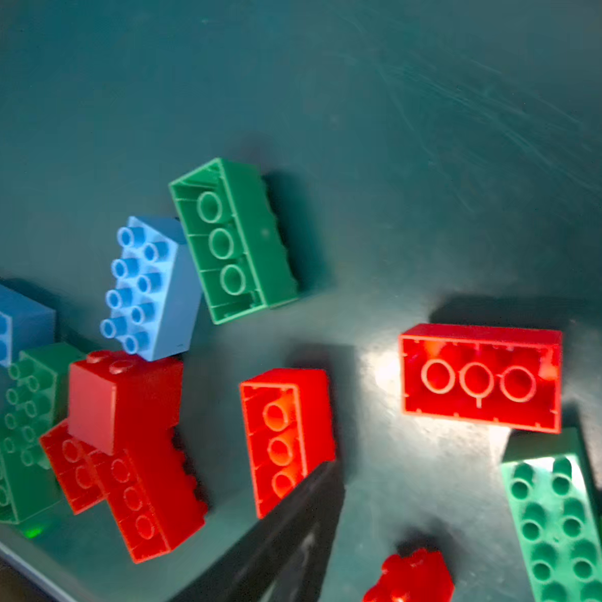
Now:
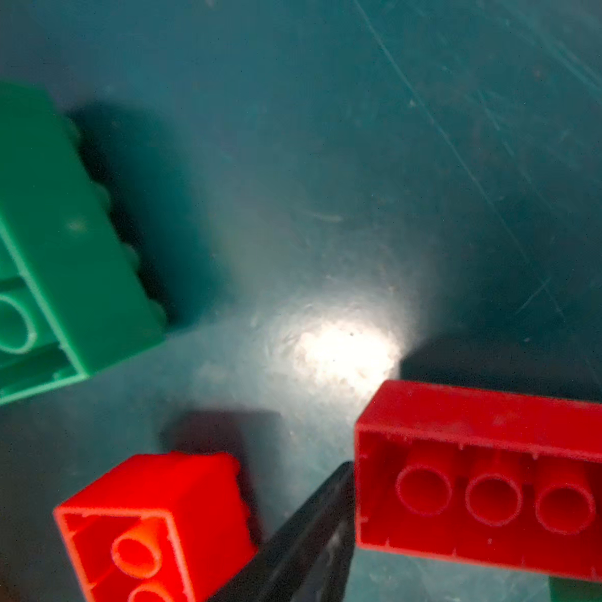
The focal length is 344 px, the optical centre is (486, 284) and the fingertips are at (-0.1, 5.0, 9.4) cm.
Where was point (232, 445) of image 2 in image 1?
[325, 367]
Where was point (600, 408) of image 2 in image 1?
[540, 329]
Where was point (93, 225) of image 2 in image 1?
[271, 232]
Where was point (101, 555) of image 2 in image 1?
[258, 415]
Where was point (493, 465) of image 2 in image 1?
[475, 358]
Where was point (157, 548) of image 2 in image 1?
[287, 412]
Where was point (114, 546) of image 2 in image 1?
[265, 409]
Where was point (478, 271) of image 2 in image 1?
[469, 256]
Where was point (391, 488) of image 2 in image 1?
[419, 375]
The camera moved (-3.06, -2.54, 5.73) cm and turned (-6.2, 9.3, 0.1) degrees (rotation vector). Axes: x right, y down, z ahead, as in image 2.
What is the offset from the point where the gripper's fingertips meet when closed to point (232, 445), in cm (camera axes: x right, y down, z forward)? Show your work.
Same point in image 1: (325, 367)
Lens distortion: small
Without the rotation = (325, 367) rotated by (6.2, -9.3, -0.1) degrees = (255, 335)
Shift in y = 335 − 445 = -110 px
Pixels from centre = 335 − 284 = 51 px
Depth = (focal length × move down − pixels from centre × move ahead) ÷ shift = (344 × (-2.54) − 51 × 5.73) ÷ (-110) = (-873.76 − 292.23) ÷ (-110) = -1165.99 ÷ (-110) = 10.6 cm
Right of the camera ≈ -7.9 cm
Down from the camera ≈ 4.7 cm
Offset = (right, down, depth) − fingertips = (-7.9, 4.7, 10.6) − (-0.1, 5.0, 9.4) = (-7.8, -0.3, 1.2) cm
Between the fingers? no
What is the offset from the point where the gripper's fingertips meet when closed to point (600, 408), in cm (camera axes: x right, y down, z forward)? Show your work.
Same point in image 1: (540, 329)
Lens distortion: small
Without the rotation = (540, 329) rotated by (6.2, -9.3, -0.1) degrees = (484, 291)
Shift in y = 291 − 408 = -117 px
Pixels from centre = 291 − 284 = 7 px
Depth = (focal length × move down − pixels from centre × move ahead) ÷ shift = (344 × (-2.54) − 7 × 5.73) ÷ (-117) = (-873.76 − 40.11) ÷ (-117) = -913.87 ÷ (-117) = 7.8 cm
Right of the camera ≈ 2.6 cm
Down from the camera ≈ 2.6 cm
Offset = (right, down, depth) − fingertips = (2.6, 2.6, 7.8) − (-0.1, 5.0, 9.4) = (2.7, -2.4, -1.6) cm
Between the fingers? no
